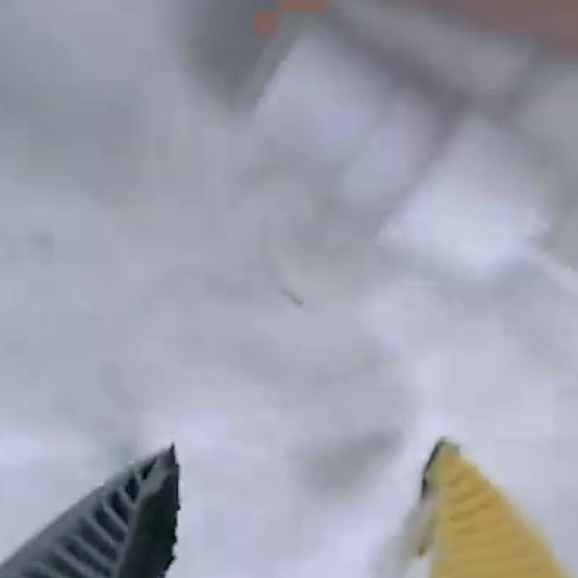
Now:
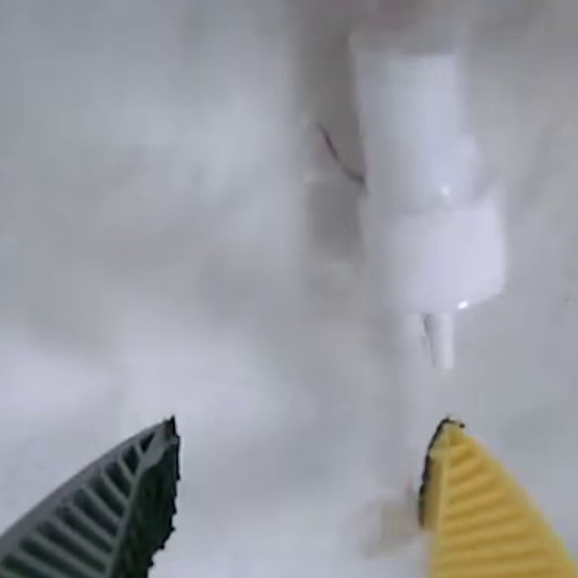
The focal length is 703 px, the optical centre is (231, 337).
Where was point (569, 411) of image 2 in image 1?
hidden
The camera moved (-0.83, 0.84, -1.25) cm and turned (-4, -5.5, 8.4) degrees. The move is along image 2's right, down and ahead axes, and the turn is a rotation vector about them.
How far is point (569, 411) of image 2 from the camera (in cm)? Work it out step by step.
In image 1: hidden, so can't triangulate
Depth ≈ 16.1 cm
